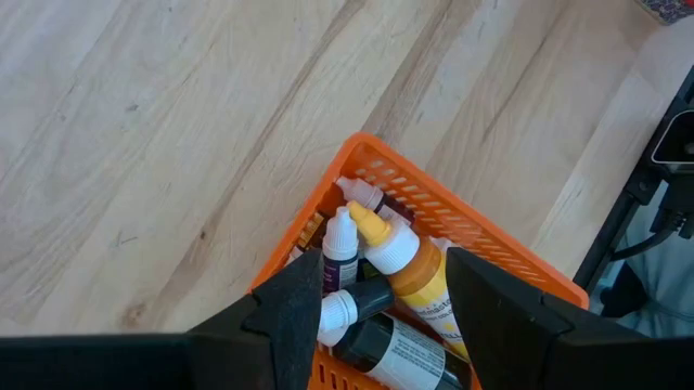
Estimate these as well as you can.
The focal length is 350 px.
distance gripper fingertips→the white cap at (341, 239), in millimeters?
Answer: About 61 mm.
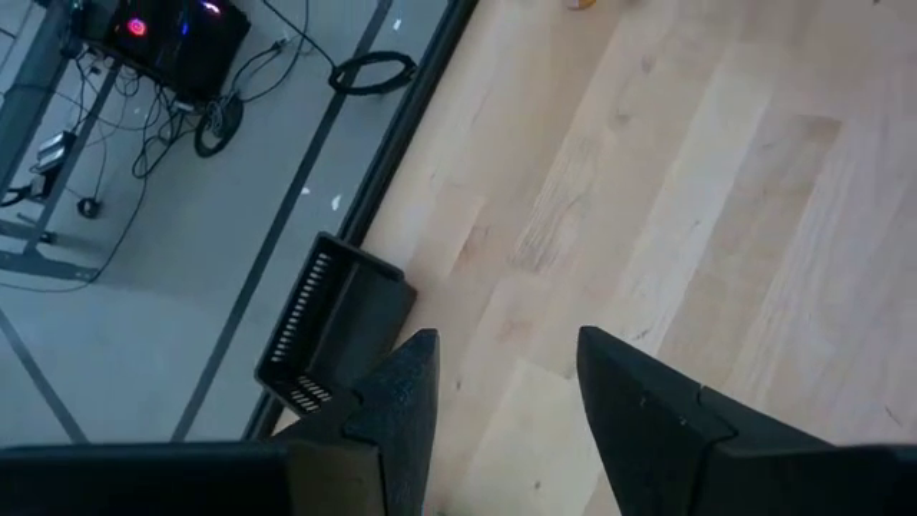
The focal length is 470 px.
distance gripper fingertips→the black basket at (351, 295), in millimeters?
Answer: About 380 mm.
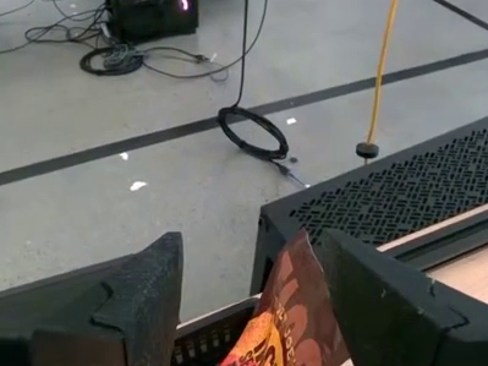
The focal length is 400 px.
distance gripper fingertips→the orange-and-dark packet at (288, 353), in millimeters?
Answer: About 62 mm.
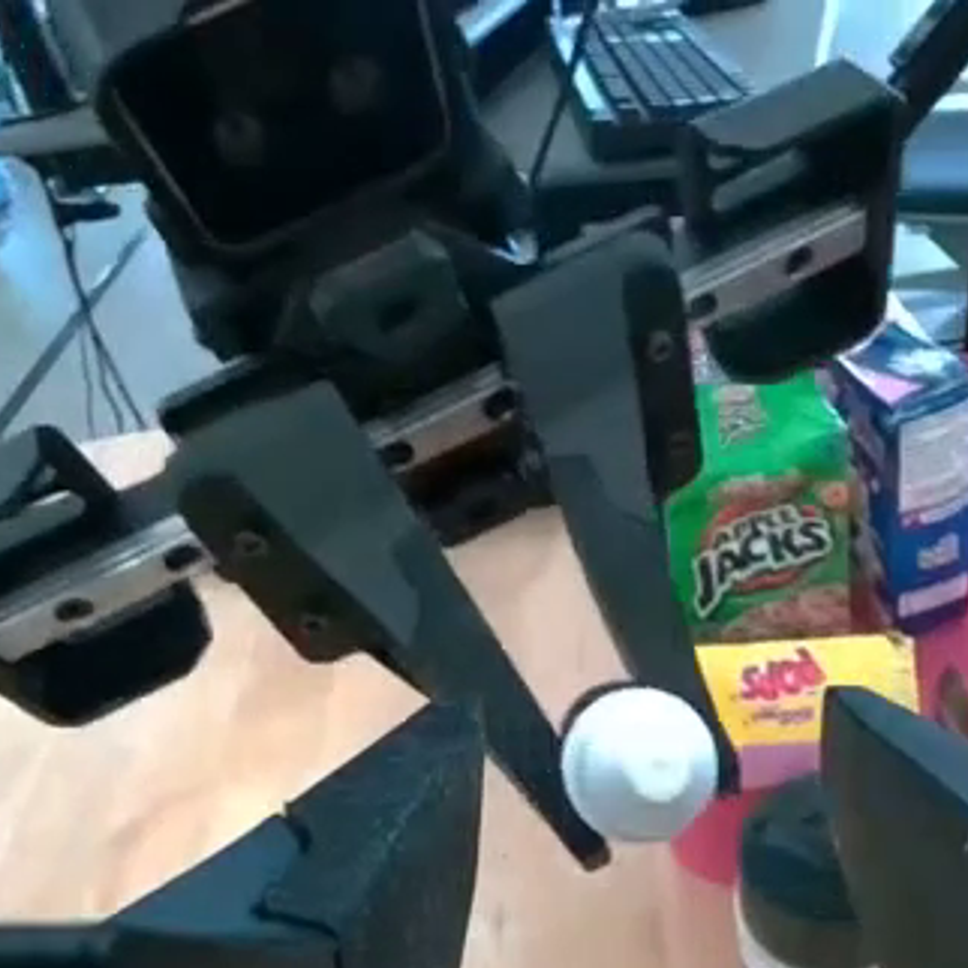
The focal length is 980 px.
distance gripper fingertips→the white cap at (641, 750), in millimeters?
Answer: About 4 mm.
